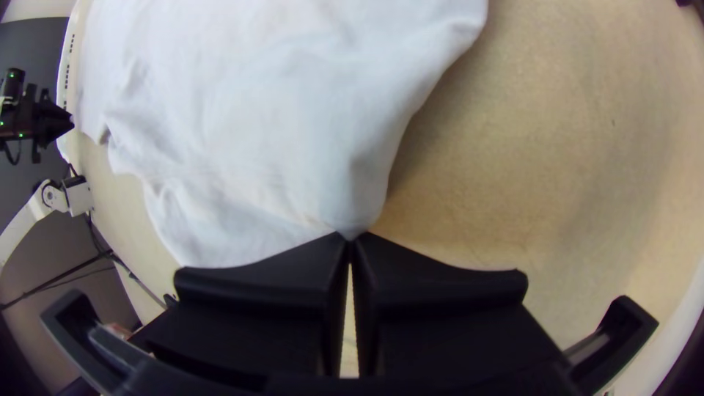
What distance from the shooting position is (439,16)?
0.084 metres

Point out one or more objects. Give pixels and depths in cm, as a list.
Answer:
- t-shirt (294,132): 11.4 cm

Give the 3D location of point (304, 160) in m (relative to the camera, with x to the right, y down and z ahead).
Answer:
(-0.022, -0.003, 0.116)

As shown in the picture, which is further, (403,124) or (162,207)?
(162,207)

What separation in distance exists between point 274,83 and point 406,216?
0.089m

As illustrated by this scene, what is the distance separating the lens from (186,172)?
0.143 metres

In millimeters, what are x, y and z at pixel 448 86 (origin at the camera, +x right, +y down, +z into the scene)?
(39, -34, 94)

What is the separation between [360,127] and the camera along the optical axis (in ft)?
0.335

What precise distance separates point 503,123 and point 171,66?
0.204 metres

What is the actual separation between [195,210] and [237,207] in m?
0.043

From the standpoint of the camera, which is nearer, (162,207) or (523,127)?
(523,127)

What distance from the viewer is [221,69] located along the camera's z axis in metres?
0.123

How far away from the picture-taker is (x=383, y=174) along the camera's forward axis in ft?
0.350

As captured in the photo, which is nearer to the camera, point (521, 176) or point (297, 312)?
point (297, 312)

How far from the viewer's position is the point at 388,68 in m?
0.095

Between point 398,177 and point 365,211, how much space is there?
0.021m

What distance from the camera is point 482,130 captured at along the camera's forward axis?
94 millimetres

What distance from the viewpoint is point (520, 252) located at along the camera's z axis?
0.323 ft
